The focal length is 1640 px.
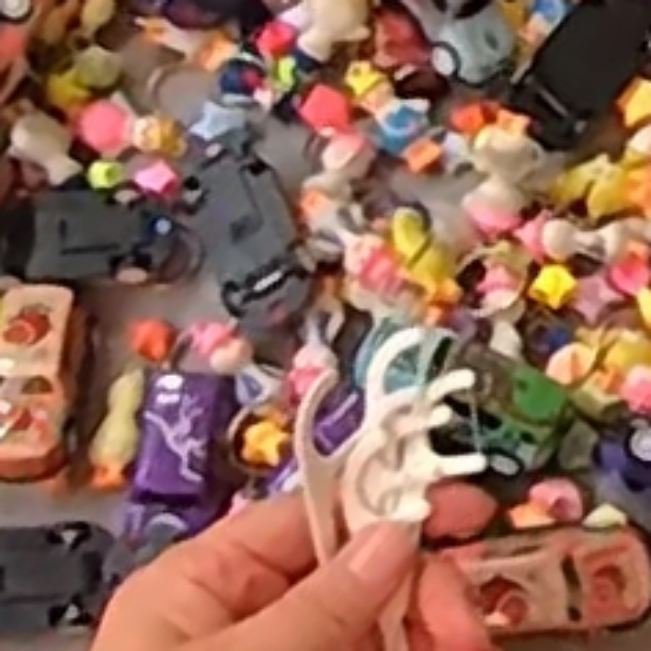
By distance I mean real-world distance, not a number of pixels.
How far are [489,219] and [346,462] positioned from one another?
142 mm

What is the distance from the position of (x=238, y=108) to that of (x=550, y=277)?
119 millimetres

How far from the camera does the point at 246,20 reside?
555mm

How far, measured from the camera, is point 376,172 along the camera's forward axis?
0.529m

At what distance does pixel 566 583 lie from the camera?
44.8 centimetres

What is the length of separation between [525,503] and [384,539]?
96 mm

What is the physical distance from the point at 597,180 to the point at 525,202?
0.078ft

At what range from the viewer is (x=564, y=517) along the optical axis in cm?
47.3

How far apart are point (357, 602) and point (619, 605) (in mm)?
101

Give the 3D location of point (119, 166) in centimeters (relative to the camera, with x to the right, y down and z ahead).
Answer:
(-6.6, -5.1, 53.6)

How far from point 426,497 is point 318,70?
7.58 inches

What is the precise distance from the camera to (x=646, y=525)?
1.557ft

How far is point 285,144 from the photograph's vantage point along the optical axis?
54.2 cm

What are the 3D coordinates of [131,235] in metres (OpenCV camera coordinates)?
(-0.060, -0.028, 0.516)

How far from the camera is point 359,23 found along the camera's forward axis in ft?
1.749

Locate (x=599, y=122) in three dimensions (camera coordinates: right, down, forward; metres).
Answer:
(0.088, -0.065, 0.524)

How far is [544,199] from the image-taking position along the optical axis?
1.685 ft

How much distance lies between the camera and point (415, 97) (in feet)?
1.739
